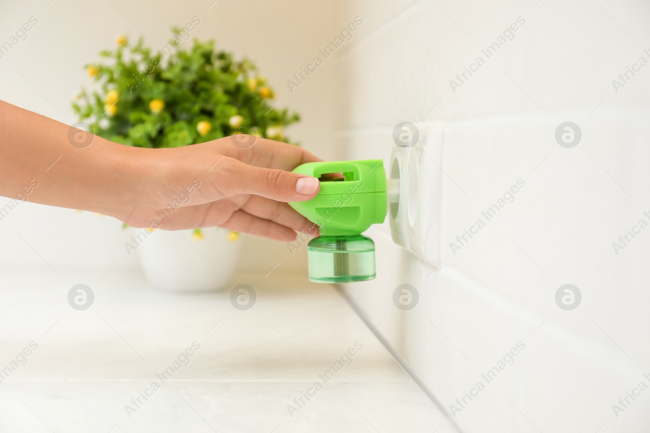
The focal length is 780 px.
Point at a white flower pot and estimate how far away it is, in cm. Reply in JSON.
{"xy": [188, 260], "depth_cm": 71.1}
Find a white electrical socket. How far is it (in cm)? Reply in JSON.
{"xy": [417, 193], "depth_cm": 49.1}
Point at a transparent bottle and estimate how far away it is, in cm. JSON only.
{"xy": [341, 259], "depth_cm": 49.7}
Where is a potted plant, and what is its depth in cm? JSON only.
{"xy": [180, 121], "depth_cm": 69.8}
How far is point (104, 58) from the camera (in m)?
0.82
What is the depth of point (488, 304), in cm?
39.6
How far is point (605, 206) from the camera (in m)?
0.32
